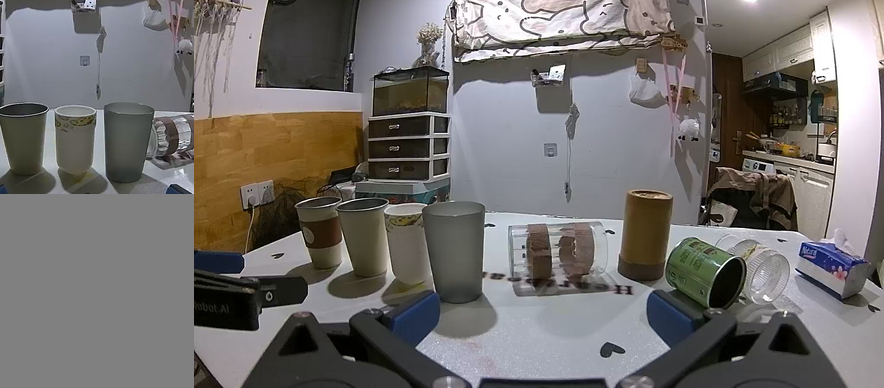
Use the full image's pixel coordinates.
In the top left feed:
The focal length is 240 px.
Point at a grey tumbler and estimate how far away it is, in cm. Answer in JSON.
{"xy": [127, 142], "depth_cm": 32.9}
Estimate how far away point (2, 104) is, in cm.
130.6
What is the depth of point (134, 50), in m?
1.244
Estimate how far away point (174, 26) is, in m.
1.183
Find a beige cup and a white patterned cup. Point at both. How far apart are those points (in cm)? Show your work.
Beige cup: pixel (22, 137), depth ~ 33.8 cm
White patterned cup: pixel (75, 139), depth ~ 34.3 cm
Offset in the image plane ~ 7.6 cm
Depth offset = 34.3 - 33.8 = 0.5 cm
Distance = sqrt(offset in the image plane**2 + depth offset**2) = sqrt(7.6**2 + 0.5**2) = 7.6 cm
